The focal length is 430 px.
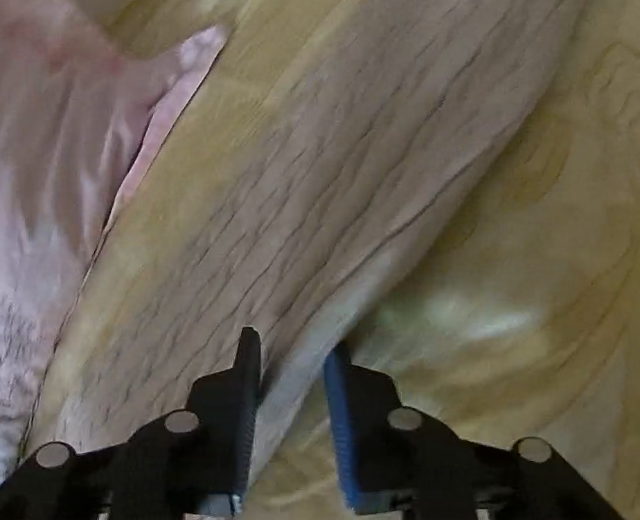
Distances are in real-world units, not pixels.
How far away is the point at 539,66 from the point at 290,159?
9.1cm

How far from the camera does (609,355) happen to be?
0.264ft

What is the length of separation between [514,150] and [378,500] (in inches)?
3.82

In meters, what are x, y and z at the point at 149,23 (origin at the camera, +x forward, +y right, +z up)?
(0.290, -0.138, 0.193)

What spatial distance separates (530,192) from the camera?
10.3 centimetres

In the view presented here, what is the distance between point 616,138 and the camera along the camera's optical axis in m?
0.09

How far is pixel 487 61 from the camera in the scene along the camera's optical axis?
0.367ft

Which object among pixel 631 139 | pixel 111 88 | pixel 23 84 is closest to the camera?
pixel 631 139

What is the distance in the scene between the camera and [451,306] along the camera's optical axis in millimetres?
108

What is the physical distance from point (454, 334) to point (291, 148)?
86mm

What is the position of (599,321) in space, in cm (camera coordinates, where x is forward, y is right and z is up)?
(8.4, 6.6, -1.5)

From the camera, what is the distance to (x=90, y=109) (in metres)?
0.20

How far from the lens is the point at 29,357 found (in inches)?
8.13

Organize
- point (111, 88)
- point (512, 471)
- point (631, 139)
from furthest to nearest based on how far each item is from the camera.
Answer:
point (111, 88), point (631, 139), point (512, 471)

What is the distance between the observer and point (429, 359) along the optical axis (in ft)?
0.36

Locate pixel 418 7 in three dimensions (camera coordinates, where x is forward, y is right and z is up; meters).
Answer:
(0.130, 0.037, 0.089)

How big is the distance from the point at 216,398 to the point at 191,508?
0.03m

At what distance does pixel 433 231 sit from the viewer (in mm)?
113

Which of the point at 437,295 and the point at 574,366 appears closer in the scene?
the point at 574,366

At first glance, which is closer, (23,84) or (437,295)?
(437,295)

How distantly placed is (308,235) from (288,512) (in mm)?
89

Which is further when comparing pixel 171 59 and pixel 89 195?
pixel 171 59
